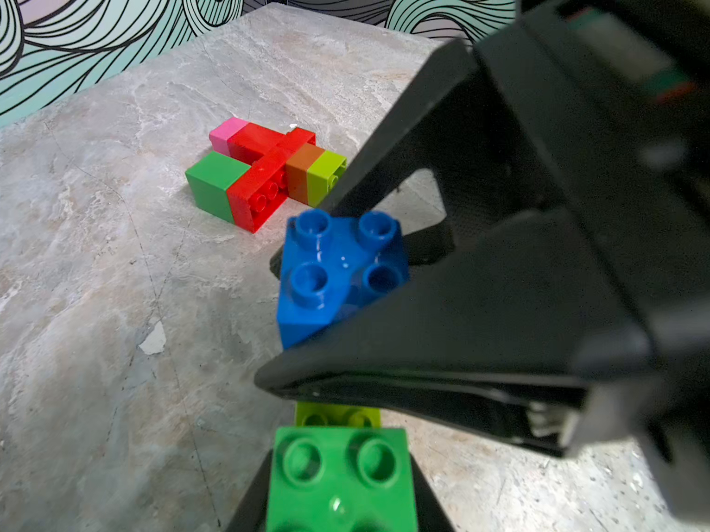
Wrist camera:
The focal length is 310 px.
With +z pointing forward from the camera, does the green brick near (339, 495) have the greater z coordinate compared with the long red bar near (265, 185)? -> no
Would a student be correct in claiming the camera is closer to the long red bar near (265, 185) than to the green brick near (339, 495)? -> no
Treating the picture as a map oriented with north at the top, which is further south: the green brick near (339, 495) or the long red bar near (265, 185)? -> the green brick
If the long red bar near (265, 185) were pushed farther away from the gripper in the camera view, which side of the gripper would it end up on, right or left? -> left
